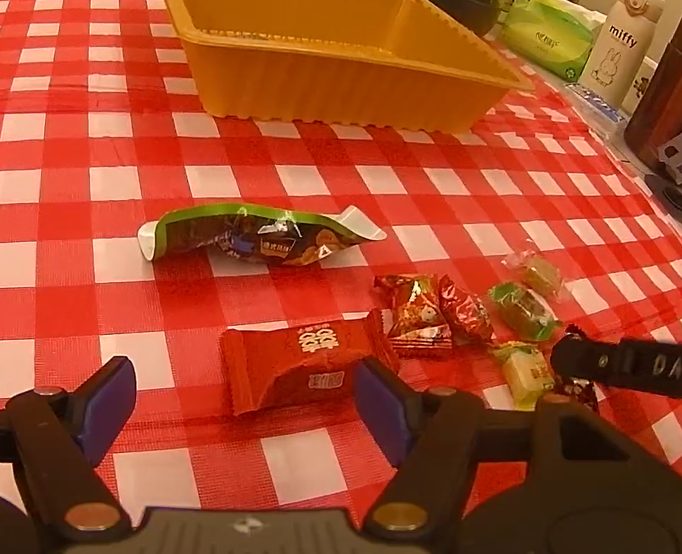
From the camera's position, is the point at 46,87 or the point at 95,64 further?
the point at 95,64

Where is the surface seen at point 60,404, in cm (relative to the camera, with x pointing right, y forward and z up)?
(-5.5, 9.3, -2.7)

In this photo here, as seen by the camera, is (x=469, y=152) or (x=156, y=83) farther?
(x=469, y=152)

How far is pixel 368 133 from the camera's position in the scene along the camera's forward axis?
37.1 cm

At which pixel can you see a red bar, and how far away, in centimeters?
(307,368), 19.1 centimeters

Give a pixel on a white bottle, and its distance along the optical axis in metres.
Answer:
(626, 34), 0.535 metres

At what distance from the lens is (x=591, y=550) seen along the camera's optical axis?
0.054m

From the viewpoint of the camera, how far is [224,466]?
0.181m

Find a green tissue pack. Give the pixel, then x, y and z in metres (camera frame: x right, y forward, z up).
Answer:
[549, 31], at (0.315, 0.653, 0.339)

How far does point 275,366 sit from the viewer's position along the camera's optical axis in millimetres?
191

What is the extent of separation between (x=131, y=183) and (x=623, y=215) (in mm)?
408

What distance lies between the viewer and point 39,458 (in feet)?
0.223

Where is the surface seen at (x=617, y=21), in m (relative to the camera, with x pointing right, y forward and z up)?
(0.364, 0.538, 0.305)

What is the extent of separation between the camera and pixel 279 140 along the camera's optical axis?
13.05 inches

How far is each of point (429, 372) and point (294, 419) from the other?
0.234 ft

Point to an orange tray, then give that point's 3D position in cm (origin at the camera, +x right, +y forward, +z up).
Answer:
(352, 90), at (1.1, 33.7, 12.4)

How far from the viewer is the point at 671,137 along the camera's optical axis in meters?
0.522

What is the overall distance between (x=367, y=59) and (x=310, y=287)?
0.150 m

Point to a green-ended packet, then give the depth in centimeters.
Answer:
[254,241], 23.7 centimeters

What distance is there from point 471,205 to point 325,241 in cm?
14.1

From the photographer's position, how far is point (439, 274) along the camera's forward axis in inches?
11.46

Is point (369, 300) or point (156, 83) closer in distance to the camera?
point (369, 300)
